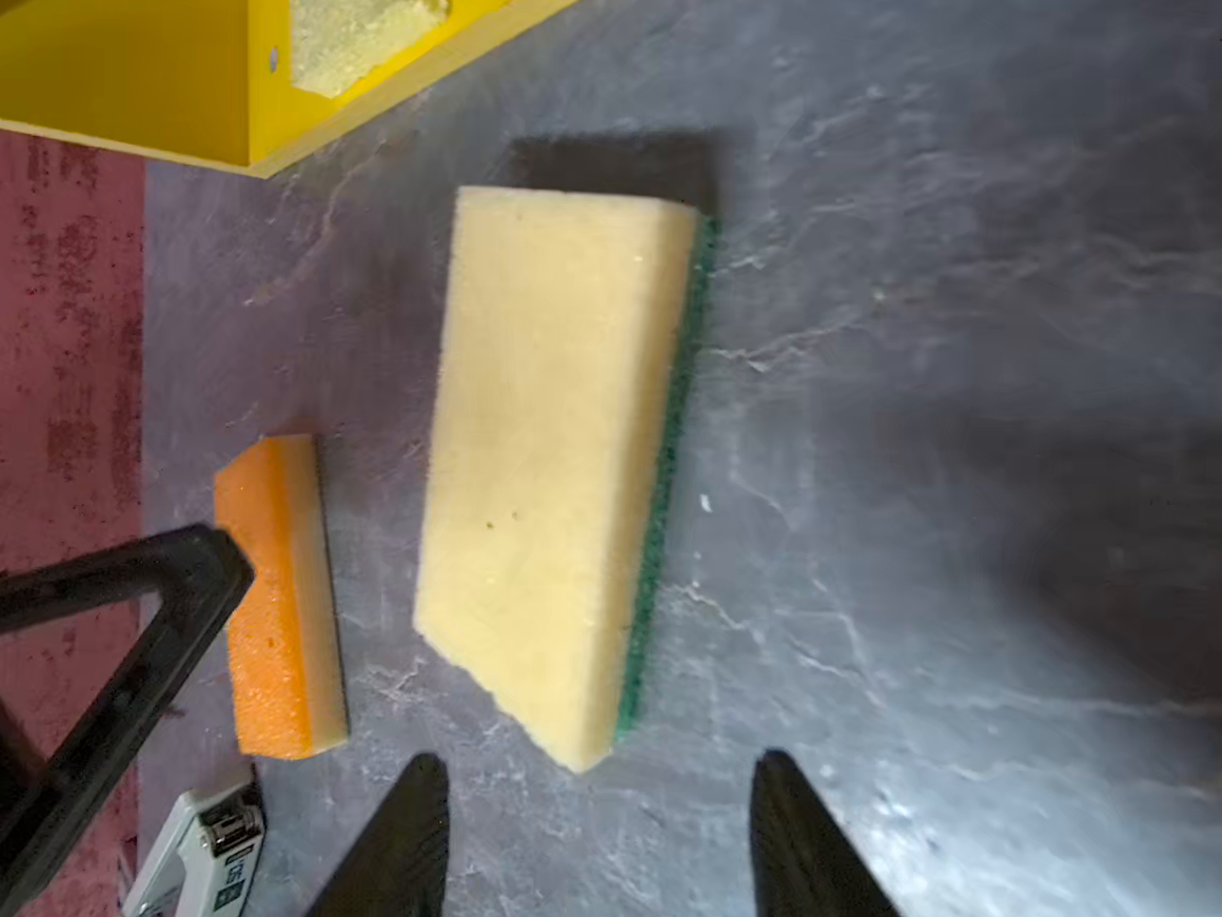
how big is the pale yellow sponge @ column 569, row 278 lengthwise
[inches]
4.5 in
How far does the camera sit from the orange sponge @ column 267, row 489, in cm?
28.6 cm
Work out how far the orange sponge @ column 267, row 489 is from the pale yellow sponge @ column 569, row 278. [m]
0.192 m
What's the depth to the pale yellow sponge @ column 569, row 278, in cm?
15.4 cm
